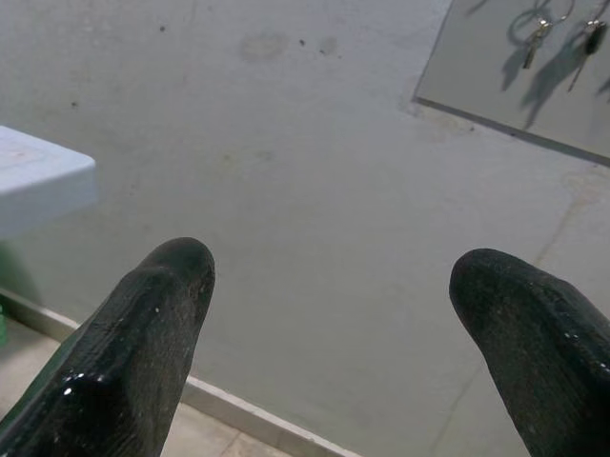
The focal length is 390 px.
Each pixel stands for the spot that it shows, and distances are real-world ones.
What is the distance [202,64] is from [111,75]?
19.2cm

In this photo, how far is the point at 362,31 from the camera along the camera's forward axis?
0.543 metres

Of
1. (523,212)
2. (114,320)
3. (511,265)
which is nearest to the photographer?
(114,320)

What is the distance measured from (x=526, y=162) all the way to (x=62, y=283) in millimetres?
991

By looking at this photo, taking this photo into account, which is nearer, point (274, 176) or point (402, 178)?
point (402, 178)

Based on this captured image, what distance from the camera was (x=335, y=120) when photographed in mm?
599

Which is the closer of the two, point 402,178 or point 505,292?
point 505,292

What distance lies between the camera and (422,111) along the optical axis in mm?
558

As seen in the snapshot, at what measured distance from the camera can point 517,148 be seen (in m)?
0.541

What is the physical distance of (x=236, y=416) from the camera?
2.976ft

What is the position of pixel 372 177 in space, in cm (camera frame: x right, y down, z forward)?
(9.8, -8.4, 61.3)

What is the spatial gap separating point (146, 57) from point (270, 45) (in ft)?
0.766

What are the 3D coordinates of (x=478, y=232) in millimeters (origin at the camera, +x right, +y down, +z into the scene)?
(262, 4, 599)

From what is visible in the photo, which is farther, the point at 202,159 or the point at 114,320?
the point at 202,159

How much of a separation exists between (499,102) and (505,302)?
52.9cm

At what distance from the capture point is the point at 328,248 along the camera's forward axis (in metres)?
0.683

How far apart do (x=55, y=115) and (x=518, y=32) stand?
2.699ft

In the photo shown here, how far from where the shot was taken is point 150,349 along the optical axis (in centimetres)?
6.4

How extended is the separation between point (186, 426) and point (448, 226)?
29.46 inches

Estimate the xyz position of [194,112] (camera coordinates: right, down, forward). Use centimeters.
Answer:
(-20.0, -20.5, 66.8)

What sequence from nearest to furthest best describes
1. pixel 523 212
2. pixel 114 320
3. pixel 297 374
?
pixel 114 320, pixel 523 212, pixel 297 374

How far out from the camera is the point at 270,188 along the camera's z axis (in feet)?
2.212

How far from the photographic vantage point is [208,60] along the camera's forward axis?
62.9cm
